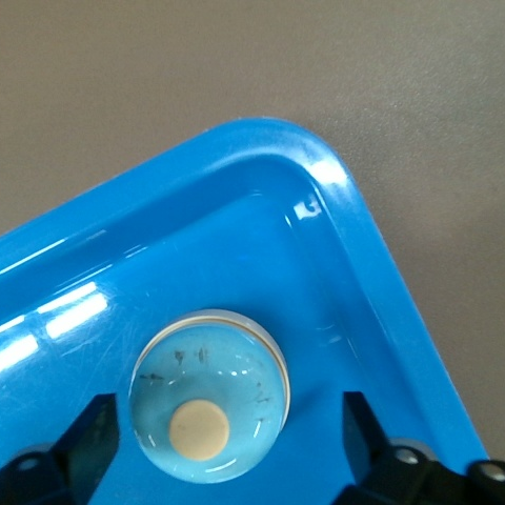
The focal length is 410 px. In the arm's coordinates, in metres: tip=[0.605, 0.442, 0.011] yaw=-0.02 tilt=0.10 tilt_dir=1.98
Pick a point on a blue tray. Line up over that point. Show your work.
Blue tray: pixel (359, 242)
Where the gripper would land: (229, 402)
Offset right in the picture ≈ 0.049 m
Offset up in the picture ≈ 0.064 m
Picture right, in the arm's axes = (cos(yaw), sin(yaw)) = (cos(-0.02), sin(-0.02)) = (1.000, -0.020)
Picture up, in the arm's axes = (-sin(yaw), cos(yaw)) = (0.020, 1.000)
Move = offset right × picture right + offset up × picture up = 0.049 × (1.000, -0.020) + 0.064 × (0.020, 1.000) = (0.050, 0.063) m
Goal = tip + move = (0.605, 0.442) + (0.050, 0.063) = (0.655, 0.505) m
Distance to move = √(0.050² + 0.063²) = 0.080 m
Lined up to begin with (within 0.02 m)? 0.080 ≥ 0.02, so no
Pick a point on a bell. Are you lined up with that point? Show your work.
Bell: pixel (208, 395)
Where the gripper would land: (229, 402)
Offset right in the picture ≈ -0.003 m
Offset up in the picture ≈ 0.013 m
Picture right, in the arm's axes = (cos(yaw), sin(yaw)) = (cos(-0.02), sin(-0.02)) = (1.000, -0.020)
Picture up, in the arm's axes = (-sin(yaw), cos(yaw)) = (0.020, 1.000)
Move = offset right × picture right + offset up × picture up = -0.003 × (1.000, -0.020) + 0.013 × (0.020, 1.000) = (-0.003, 0.013) m
Goal = tip + move = (0.605, 0.442) + (-0.003, 0.013) = (0.602, 0.455) m
Distance to move = √((-0.003)² + 0.013²) = 0.013 m
Lined up (within 0.02 m)? 0.013 < 0.02, so yes
